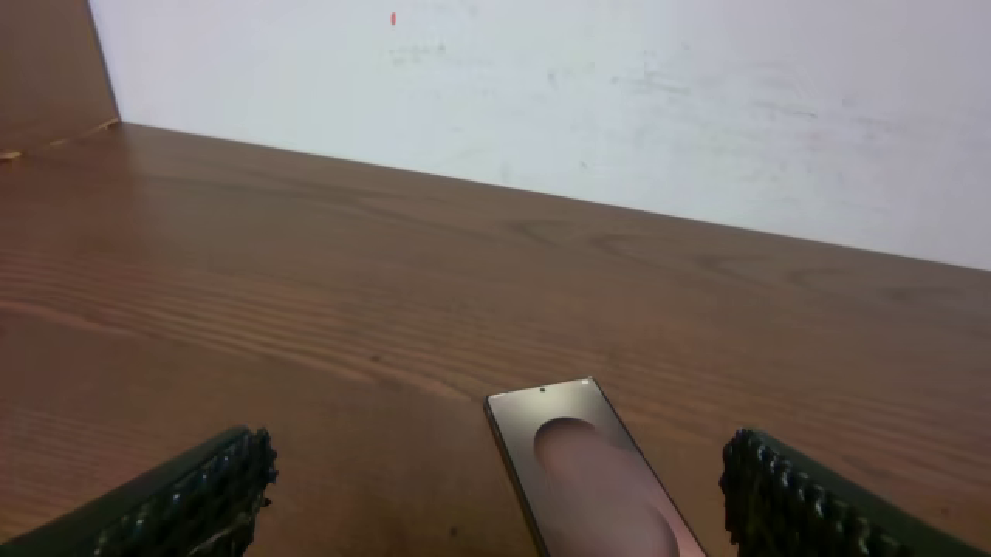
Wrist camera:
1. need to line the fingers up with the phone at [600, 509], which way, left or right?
right
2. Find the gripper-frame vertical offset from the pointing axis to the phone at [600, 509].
down by 0.145 m
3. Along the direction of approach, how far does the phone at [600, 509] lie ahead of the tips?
0.107 m
